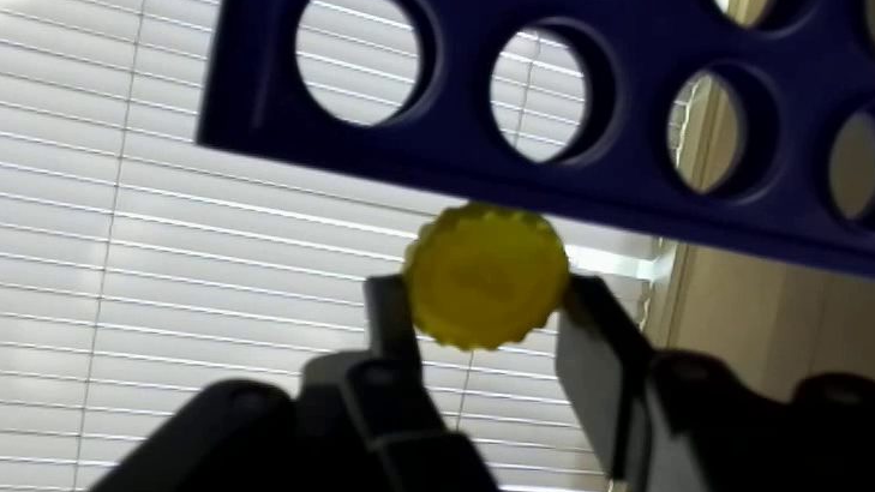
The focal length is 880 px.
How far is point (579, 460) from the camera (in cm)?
82.1
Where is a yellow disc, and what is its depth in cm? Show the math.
Pixel: (487, 271)
Edge pixels: (408, 294), (565, 255)
Size in pixels = √((565 − 408)² + (294 − 255)²) = 162 px
Physical size ≈ 3.0 cm
Depth = focal length × physical size / size in pixels = 880 × 3.0 / 162 = 16.3 cm
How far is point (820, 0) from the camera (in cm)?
16.7
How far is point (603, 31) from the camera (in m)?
0.16
